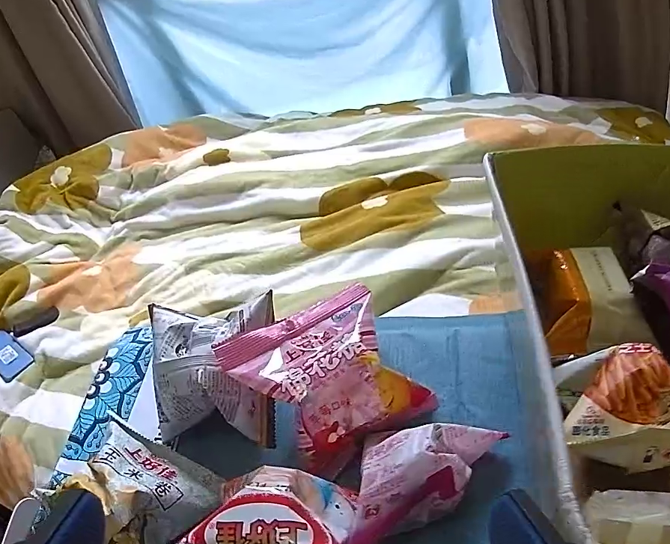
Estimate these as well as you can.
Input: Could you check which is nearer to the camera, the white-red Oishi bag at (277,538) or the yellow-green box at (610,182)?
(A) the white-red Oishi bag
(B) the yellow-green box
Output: A
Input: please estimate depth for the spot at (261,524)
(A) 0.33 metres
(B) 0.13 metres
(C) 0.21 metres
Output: C
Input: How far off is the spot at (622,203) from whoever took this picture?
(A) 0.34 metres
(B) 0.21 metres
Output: A
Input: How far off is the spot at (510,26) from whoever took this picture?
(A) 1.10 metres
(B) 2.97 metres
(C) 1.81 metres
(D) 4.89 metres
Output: A
